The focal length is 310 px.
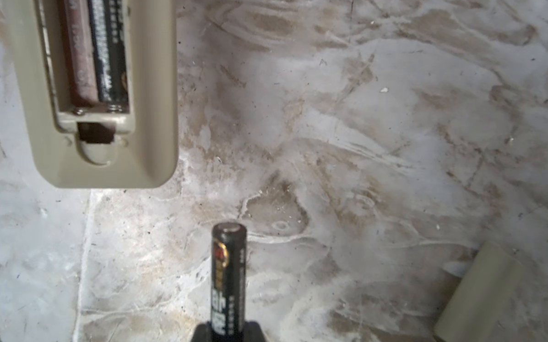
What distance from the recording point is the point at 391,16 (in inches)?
7.25

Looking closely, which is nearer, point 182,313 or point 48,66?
point 48,66

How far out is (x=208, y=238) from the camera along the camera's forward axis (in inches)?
6.90

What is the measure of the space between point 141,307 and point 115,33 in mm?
147

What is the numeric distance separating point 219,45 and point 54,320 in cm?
18.2

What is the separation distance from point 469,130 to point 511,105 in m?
0.03

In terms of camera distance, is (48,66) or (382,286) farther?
(382,286)

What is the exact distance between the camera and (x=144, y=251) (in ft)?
0.56

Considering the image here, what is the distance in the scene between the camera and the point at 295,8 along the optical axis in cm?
18.0

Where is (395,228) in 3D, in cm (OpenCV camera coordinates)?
(6.5, 3.0, 18.4)

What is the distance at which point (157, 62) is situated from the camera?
0.09 m

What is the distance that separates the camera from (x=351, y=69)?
182 mm

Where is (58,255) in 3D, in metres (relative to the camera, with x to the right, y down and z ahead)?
(-0.129, 0.047, 0.168)

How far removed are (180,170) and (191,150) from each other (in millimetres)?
13

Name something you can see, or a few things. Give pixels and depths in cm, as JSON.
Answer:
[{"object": "remote control", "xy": [157, 82], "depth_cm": 9.0}, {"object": "cream battery cover", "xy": [480, 296], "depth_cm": 18.0}]

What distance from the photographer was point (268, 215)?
7.02 inches

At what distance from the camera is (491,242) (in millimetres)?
187
